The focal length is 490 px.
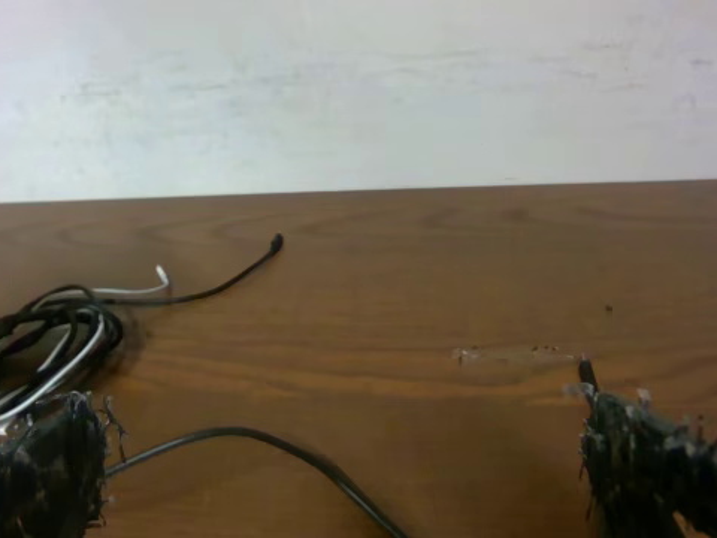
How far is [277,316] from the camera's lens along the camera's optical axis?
40.3 centimetres

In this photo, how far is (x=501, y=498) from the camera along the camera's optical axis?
25.8cm

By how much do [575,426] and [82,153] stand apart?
627 mm

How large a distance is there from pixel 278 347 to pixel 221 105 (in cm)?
32.7

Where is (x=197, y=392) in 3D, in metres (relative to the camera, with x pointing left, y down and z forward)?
(0.113, 0.086, 0.334)

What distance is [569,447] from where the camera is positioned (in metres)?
0.28

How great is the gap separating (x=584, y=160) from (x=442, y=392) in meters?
0.36

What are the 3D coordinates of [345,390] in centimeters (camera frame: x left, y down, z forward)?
(0.9, 8.2, 32.8)

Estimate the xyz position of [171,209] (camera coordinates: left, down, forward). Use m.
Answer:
(0.236, -0.074, 0.597)

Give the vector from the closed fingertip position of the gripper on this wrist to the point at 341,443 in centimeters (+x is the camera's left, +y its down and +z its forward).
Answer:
(0.5, 7.1, 19.8)

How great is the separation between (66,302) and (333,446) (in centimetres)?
24.6

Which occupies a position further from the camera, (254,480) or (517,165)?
(517,165)

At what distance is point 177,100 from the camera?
55.7cm

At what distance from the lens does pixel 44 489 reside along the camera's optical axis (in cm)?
7.4

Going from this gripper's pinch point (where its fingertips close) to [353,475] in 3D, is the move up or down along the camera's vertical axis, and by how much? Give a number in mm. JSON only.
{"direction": "down", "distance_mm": 82}

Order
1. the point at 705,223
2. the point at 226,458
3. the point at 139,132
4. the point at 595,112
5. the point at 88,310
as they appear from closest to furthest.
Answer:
the point at 226,458, the point at 88,310, the point at 705,223, the point at 595,112, the point at 139,132

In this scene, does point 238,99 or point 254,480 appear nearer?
point 254,480

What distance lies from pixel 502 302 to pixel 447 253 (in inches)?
3.42

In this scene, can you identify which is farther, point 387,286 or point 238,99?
point 238,99

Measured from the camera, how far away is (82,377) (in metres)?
0.34

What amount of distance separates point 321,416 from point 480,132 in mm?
374

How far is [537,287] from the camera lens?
1.364 ft

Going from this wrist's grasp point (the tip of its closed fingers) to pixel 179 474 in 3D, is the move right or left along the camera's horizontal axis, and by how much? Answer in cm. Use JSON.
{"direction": "left", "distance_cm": 10.0}

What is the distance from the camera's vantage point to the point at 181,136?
1.901ft

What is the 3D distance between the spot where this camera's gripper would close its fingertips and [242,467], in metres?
0.21

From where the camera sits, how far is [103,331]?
13.34 inches

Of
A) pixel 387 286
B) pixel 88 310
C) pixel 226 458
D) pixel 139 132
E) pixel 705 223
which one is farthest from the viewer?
pixel 139 132
